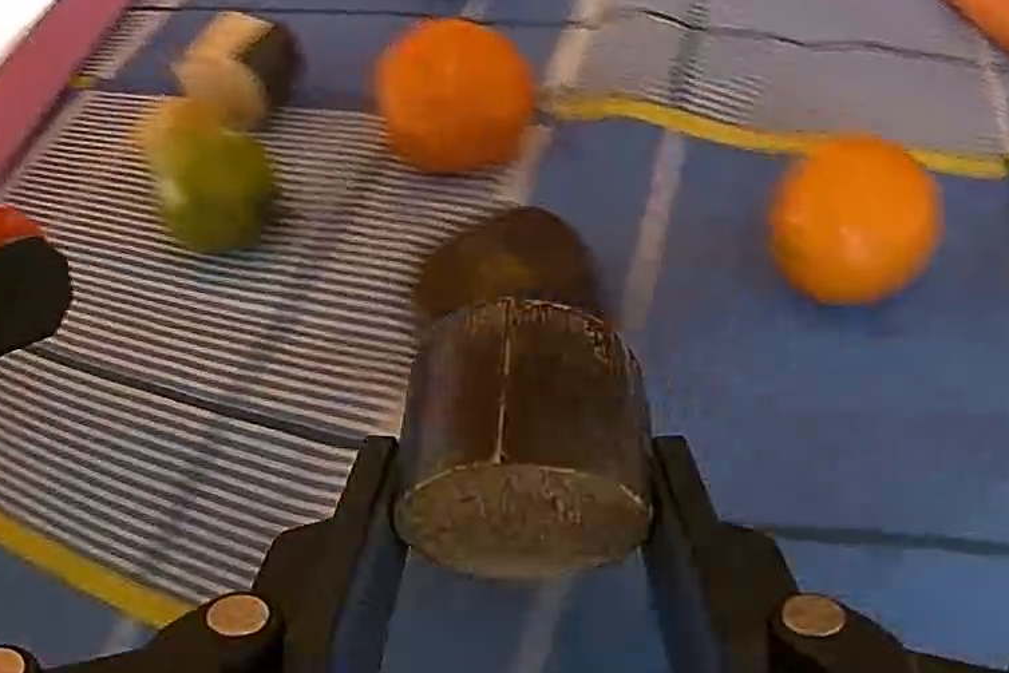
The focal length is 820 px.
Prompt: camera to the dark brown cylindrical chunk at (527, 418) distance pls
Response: approx. 100 mm

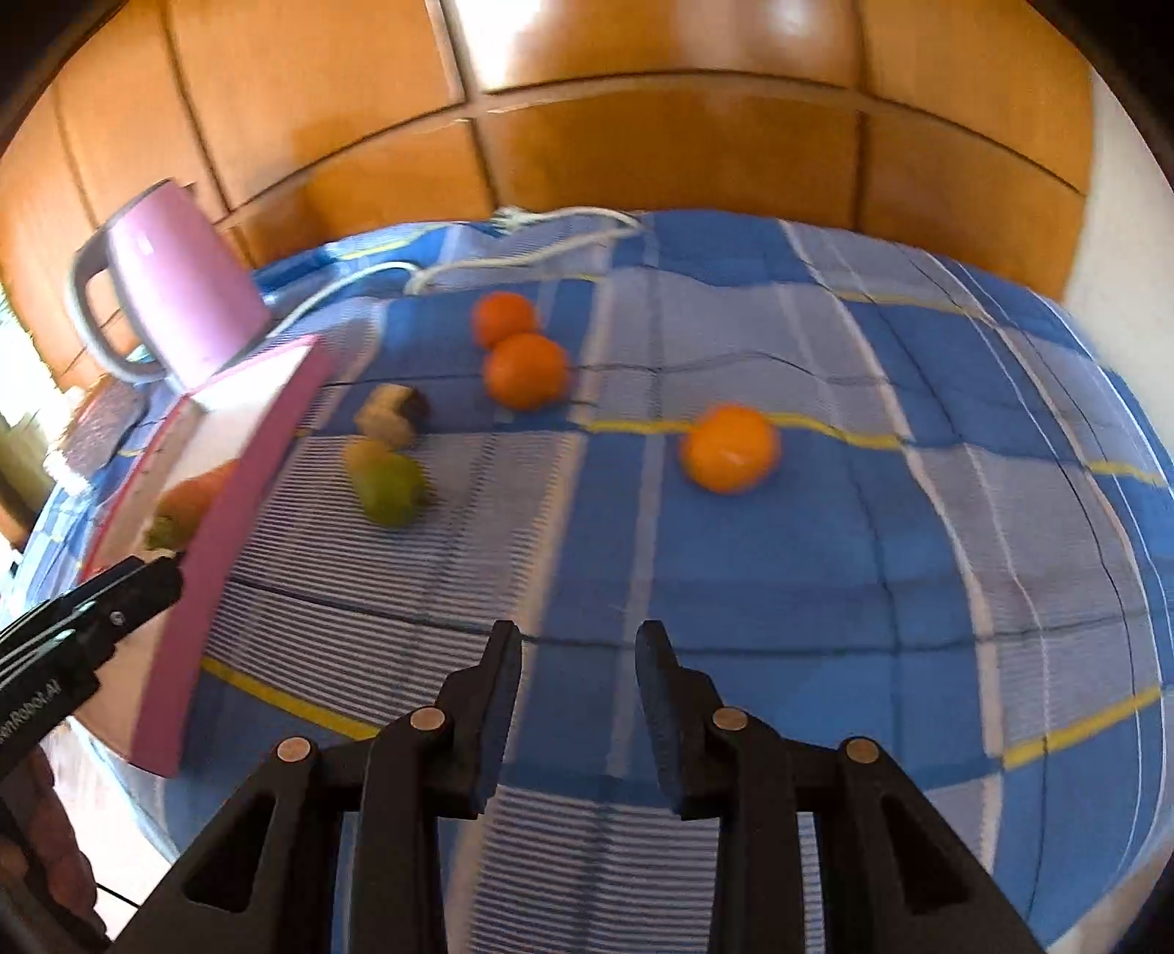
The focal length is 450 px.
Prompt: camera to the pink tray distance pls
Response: approx. 280 mm

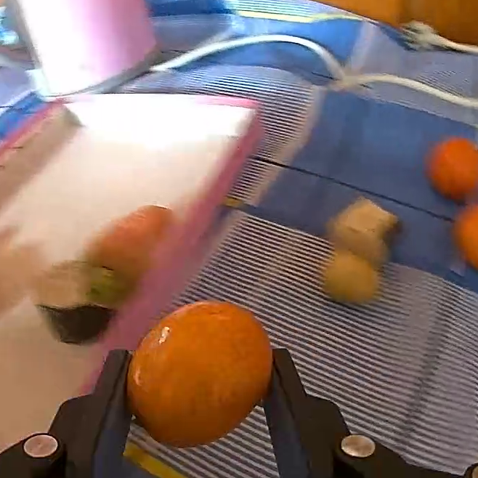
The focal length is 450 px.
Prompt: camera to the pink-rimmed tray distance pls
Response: approx. 336 mm

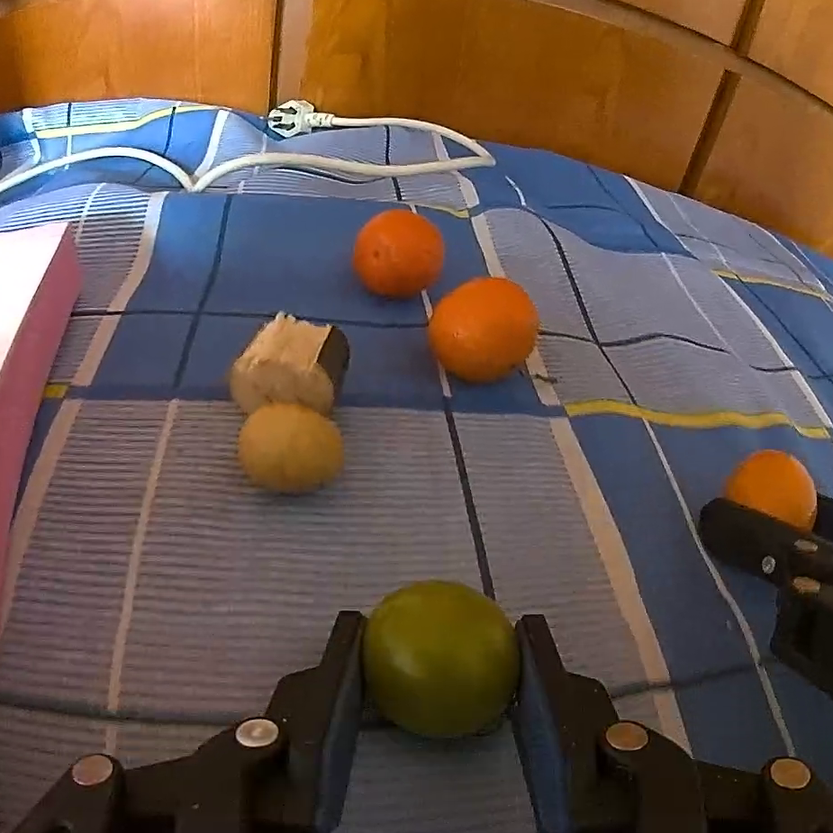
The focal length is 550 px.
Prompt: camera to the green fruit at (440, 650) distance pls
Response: approx. 100 mm

